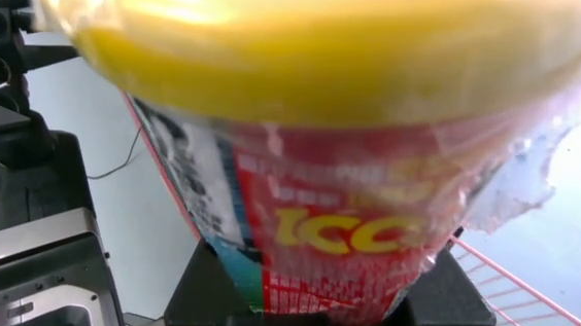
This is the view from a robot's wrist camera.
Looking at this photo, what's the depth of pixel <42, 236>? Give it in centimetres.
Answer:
~44.4 centimetres
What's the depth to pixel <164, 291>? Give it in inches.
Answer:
~50.2 inches
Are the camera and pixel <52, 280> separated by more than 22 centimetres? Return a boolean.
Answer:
true
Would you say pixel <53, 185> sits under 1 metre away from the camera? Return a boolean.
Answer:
true
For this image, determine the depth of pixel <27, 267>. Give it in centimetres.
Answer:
~41.4 centimetres
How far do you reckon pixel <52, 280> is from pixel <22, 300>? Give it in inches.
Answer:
~1.4 inches
